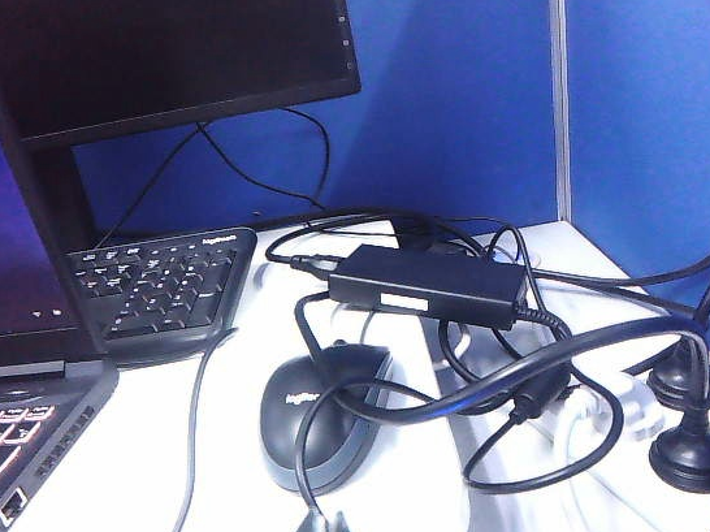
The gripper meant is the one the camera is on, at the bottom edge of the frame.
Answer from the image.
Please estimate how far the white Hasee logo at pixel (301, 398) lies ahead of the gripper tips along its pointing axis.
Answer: The gripper's remaining advance to be level with the white Hasee logo at pixel (301, 398) is 14.4 centimetres.
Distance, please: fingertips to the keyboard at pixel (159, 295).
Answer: The keyboard at pixel (159, 295) lies roughly 37.8 centimetres from the fingertips.
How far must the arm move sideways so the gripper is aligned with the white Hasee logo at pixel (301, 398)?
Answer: Lining my fingers up with the white Hasee logo at pixel (301, 398) takes a sideways move of 3.1 centimetres to the left.
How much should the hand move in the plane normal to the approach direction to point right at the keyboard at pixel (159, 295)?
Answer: The alignment correction needed for the keyboard at pixel (159, 295) in the gripper frame is 16.1 centimetres to the left and 15.4 centimetres down.
